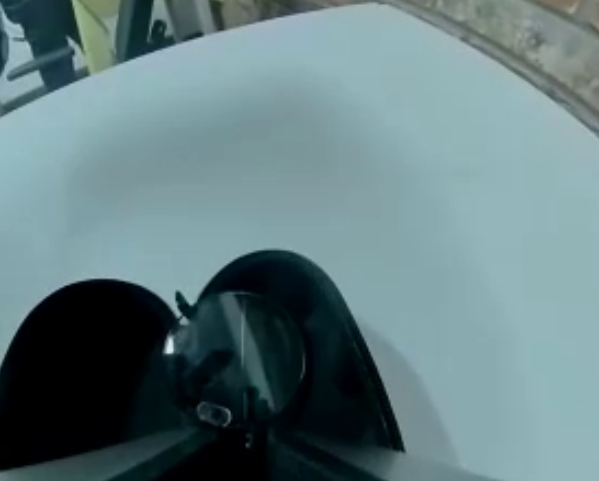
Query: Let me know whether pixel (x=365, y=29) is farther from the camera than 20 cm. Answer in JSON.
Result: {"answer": true}
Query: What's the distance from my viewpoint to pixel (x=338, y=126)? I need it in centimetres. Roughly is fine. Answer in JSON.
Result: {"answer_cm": 24}
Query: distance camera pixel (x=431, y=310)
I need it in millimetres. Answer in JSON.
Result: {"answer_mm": 152}
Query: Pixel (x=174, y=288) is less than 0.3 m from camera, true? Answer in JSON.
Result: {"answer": true}
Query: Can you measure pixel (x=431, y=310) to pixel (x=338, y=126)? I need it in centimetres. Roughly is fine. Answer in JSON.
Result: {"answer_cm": 15}
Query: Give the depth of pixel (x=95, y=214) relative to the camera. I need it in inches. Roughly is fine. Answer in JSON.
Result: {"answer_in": 8}
